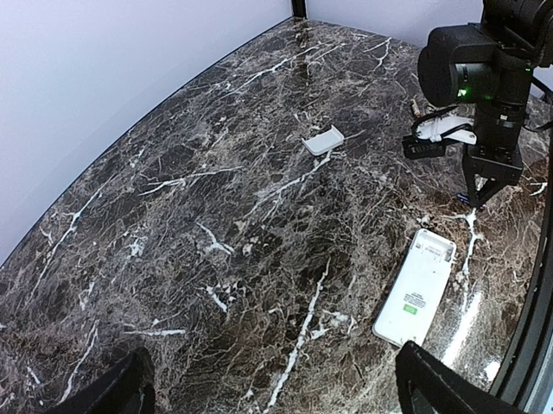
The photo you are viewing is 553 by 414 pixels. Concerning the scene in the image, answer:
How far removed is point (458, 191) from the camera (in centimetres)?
34.8

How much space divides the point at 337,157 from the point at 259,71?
29.2cm

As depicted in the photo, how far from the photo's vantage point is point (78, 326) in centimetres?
32.7

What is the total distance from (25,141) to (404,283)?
2.035 feet

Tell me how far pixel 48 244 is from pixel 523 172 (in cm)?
79.2

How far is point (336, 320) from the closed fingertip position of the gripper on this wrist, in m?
0.220

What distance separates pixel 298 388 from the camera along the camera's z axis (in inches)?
10.19

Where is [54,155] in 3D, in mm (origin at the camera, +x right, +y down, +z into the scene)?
(-407, -99, 453)

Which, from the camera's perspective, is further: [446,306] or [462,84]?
[446,306]

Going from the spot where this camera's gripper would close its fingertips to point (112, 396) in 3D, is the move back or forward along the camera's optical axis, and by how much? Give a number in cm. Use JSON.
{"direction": "back", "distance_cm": 2.9}

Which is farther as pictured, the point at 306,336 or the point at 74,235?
the point at 74,235

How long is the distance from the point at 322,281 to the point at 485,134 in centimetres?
24.1

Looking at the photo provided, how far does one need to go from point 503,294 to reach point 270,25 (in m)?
0.820

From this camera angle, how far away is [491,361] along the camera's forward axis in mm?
228

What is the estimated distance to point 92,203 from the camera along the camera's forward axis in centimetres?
44.6

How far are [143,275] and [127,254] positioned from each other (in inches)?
1.81

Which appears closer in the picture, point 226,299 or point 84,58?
point 226,299

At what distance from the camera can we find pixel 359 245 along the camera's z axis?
13.16 inches

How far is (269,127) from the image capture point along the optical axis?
0.467 m

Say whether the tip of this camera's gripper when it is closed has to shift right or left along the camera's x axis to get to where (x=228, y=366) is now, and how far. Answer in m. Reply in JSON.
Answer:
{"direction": "left", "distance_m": 0.045}

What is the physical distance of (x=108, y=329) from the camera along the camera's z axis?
32.1 cm

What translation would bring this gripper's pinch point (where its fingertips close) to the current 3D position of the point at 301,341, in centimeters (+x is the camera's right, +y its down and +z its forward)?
(3.1, 8.5, 19.3)

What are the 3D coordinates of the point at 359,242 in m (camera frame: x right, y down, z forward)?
(0.105, 0.041, 0.336)

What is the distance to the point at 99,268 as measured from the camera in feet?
1.223

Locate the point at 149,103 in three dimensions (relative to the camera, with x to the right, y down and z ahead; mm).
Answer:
(-256, -224, 576)

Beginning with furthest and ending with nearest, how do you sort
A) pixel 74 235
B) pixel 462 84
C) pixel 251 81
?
pixel 251 81
pixel 74 235
pixel 462 84

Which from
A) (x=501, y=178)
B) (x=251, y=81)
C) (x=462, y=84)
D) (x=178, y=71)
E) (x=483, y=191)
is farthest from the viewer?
(x=178, y=71)
